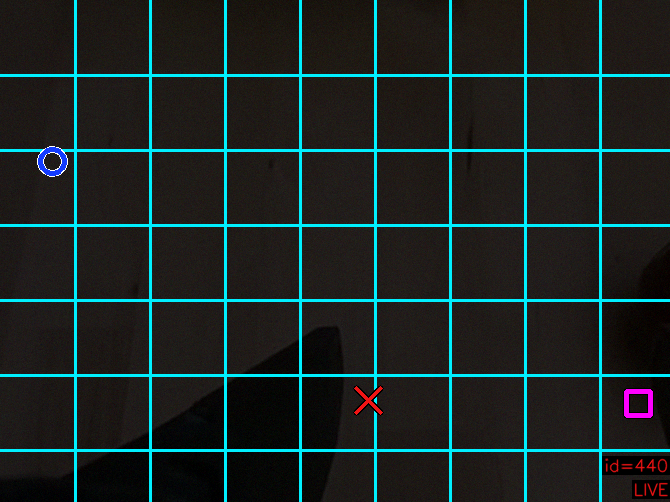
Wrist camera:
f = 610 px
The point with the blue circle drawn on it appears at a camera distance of 0.27 meters.
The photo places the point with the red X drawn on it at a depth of 0.23 meters.
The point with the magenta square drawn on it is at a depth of 0.23 meters.
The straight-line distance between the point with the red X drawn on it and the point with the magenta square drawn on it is 0.11 meters.
